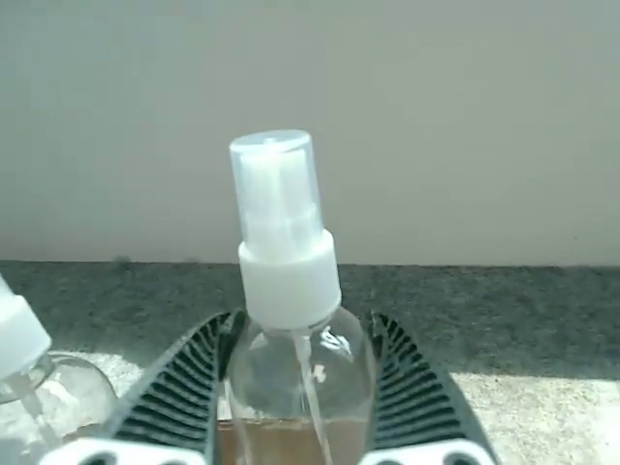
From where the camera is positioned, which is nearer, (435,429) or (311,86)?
(435,429)

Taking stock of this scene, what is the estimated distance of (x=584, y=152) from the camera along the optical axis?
0.267 meters

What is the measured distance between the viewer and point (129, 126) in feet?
1.023

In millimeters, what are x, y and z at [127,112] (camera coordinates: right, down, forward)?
(-135, -84, 307)

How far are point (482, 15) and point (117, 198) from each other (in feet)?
0.938

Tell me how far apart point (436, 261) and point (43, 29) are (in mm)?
312

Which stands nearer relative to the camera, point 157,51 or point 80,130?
point 157,51

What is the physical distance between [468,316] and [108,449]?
24.4 centimetres

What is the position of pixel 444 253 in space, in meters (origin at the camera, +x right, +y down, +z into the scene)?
(0.090, 0.015, 0.320)

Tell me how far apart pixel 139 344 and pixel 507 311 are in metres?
0.237

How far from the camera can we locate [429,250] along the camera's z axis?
322 mm

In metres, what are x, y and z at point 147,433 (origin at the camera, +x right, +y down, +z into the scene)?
(-0.031, 0.036, 0.078)

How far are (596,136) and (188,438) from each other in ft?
0.912

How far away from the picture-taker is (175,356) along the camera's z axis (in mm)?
98

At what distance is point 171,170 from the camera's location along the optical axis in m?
0.324

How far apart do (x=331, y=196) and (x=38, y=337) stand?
0.214 metres

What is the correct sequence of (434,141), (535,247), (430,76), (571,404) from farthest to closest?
(535,247), (434,141), (430,76), (571,404)

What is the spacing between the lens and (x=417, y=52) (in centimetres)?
25.4

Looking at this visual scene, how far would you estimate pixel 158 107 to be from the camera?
300 millimetres

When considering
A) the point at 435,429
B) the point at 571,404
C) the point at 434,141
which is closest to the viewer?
the point at 435,429

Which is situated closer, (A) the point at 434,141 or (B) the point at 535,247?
(A) the point at 434,141

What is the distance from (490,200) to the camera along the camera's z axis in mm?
293

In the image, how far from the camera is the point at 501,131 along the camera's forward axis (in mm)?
269
